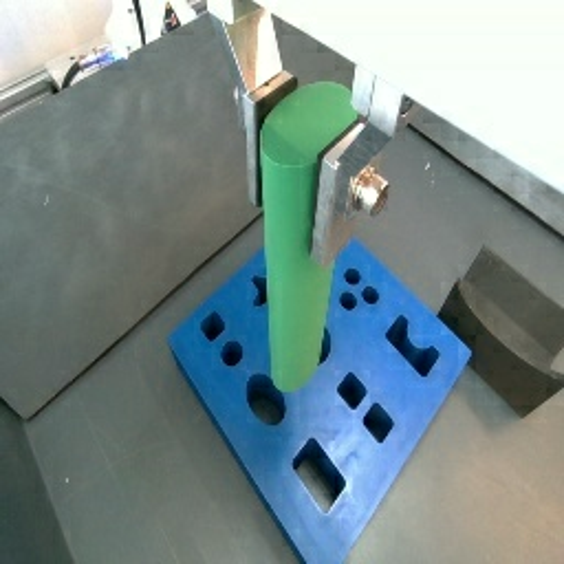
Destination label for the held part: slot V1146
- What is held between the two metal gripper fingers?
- A green cylinder
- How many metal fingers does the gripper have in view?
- There are two metal fingers.
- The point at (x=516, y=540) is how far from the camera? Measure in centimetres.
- 32.8 centimeters
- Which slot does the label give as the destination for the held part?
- Slot V1146
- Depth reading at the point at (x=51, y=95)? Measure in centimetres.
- 35.6 centimeters
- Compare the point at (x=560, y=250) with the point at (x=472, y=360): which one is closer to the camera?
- The point at (x=472, y=360)
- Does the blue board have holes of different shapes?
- Yes, its holes have different shapes.
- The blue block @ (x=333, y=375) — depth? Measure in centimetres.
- 34.9 centimeters
